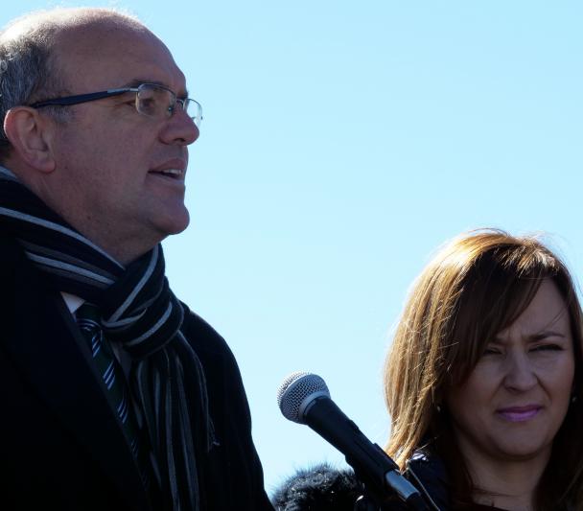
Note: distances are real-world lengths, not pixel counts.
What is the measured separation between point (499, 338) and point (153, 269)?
1352mm

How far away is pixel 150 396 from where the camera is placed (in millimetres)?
9070

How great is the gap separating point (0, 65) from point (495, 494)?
7.81 ft

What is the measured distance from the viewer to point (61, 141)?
953 cm

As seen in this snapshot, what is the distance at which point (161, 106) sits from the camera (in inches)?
384

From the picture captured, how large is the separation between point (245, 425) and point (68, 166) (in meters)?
1.20

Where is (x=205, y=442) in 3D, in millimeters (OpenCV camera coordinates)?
(-293, 638, 9305)

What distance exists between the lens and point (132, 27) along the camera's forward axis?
10102mm

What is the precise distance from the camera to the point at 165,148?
379 inches

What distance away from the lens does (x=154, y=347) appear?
9094 mm

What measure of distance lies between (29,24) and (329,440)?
269 cm

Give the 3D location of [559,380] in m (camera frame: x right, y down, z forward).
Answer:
(0.99, 0.46, 10.07)

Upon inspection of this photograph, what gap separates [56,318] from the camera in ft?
27.7

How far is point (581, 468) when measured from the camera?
1023cm

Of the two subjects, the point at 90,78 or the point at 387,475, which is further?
the point at 90,78

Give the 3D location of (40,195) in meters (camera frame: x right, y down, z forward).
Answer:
(-0.87, -0.21, 9.47)

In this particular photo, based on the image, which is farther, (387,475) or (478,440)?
(478,440)

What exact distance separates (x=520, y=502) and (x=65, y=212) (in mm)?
2037

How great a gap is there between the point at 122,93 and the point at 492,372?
1.70 metres

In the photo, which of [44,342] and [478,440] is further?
[478,440]

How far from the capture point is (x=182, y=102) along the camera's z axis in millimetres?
10016
